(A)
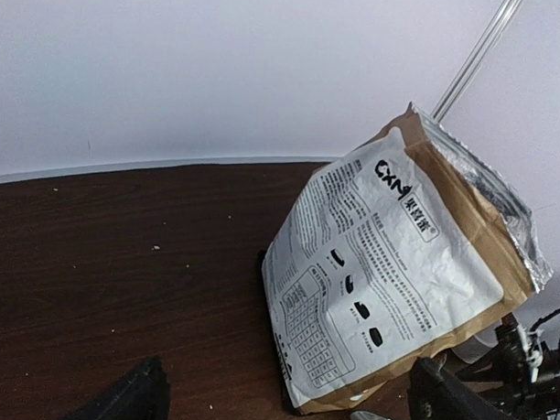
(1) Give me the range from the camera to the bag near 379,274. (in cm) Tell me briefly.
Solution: About 23.8 centimeters.
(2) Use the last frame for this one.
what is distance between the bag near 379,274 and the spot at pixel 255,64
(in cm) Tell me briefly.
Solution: 42.7 centimeters or so.
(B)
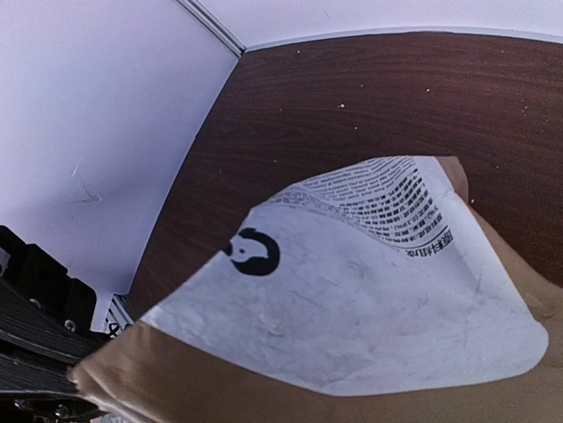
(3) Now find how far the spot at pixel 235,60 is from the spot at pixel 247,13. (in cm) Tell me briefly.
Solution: Roughly 16.3 centimeters.
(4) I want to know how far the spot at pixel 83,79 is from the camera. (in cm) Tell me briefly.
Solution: Maybe 48.1 centimeters.
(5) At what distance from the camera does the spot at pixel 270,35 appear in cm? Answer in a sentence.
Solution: I'd estimate 63.9 centimeters.
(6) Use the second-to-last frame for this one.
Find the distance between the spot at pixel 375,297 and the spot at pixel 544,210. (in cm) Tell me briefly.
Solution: Roughly 68.3 centimeters.
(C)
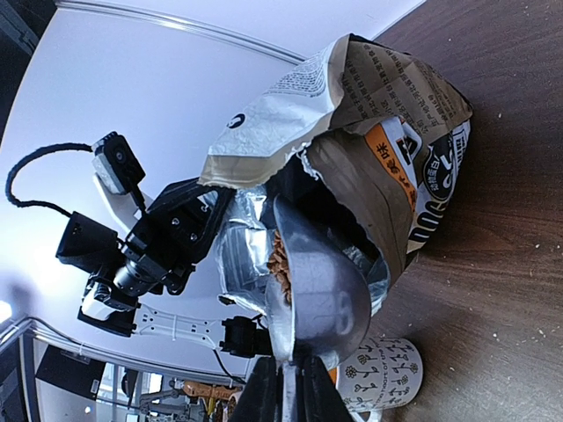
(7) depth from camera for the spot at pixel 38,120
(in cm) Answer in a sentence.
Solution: It's 63.4 centimeters away.
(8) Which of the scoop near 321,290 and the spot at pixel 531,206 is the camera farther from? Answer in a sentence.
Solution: It's the spot at pixel 531,206.
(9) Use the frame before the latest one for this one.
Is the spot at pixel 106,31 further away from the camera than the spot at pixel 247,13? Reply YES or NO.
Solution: NO
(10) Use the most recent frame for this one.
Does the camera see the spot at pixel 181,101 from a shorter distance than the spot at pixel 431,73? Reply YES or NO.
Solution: NO
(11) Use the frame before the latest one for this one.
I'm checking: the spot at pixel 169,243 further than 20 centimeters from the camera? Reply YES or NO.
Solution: YES
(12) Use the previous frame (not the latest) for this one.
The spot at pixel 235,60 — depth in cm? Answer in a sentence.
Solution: That's 73.2 centimeters.
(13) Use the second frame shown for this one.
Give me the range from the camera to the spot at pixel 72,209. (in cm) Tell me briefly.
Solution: Roughly 52.7 centimeters.
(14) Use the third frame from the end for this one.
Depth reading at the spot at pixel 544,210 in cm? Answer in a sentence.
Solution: It's 57.9 centimeters away.
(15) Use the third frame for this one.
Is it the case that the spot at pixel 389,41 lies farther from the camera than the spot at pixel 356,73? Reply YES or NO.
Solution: YES
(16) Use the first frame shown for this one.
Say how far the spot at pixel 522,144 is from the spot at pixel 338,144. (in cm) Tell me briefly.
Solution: Roughly 50.4 centimeters in a straight line.
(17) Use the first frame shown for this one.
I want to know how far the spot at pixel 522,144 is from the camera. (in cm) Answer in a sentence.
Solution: Its depth is about 61.7 centimeters.
